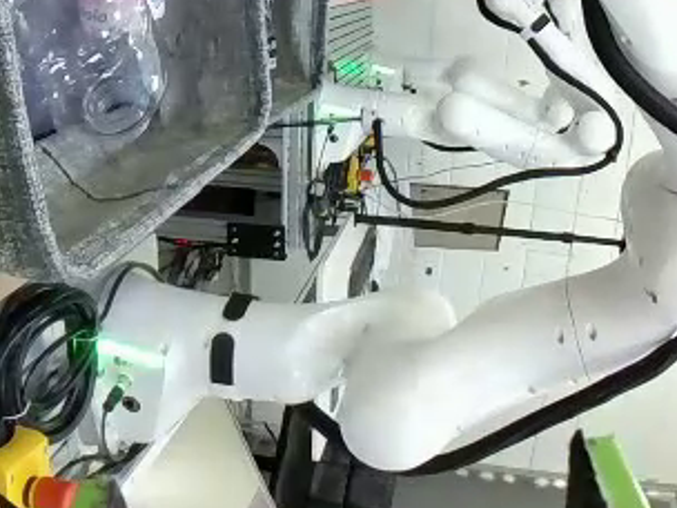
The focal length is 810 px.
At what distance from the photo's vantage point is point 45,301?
27.97 inches

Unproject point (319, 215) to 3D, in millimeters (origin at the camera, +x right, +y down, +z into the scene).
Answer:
(-45, -94, 1941)

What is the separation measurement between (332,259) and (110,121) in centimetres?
150.4

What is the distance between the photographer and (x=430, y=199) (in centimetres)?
263.9

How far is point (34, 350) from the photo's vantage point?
0.72 m

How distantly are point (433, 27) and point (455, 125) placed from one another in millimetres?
1490

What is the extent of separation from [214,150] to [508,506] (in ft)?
11.99

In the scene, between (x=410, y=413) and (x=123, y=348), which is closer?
(x=410, y=413)

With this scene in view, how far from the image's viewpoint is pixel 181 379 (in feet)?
2.75

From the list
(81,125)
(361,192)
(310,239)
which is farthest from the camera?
(361,192)

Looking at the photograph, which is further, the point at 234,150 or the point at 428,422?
the point at 428,422

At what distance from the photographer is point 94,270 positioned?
338 mm

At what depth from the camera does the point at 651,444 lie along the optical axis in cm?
376.6

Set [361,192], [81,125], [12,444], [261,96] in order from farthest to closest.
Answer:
1. [361,192]
2. [12,444]
3. [261,96]
4. [81,125]

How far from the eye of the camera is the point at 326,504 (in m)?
2.25

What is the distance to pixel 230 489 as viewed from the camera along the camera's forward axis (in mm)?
1103

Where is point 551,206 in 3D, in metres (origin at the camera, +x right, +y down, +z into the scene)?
(0.920, -0.208, 3.416)

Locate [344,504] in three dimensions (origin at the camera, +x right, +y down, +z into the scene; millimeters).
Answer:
(19, 718, 2246)

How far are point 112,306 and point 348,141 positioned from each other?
118.0 centimetres

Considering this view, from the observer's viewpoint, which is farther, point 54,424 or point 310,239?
point 310,239

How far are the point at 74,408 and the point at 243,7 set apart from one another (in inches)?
17.90

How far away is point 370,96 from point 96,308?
1114 millimetres

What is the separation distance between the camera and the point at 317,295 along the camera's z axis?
1930 mm
